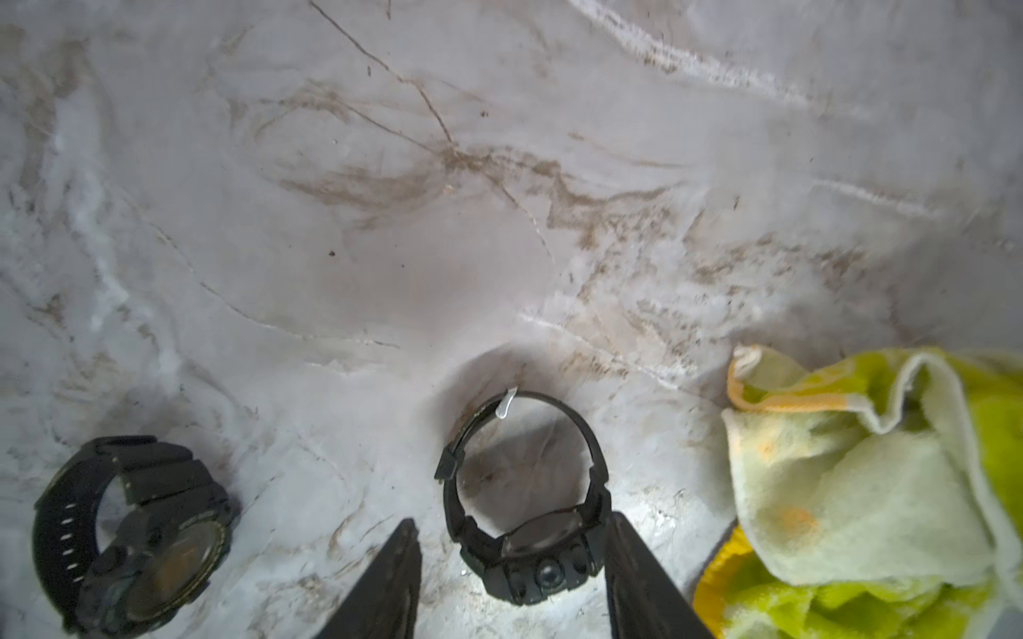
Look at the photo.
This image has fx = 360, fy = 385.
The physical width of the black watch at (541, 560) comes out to 7.4cm.
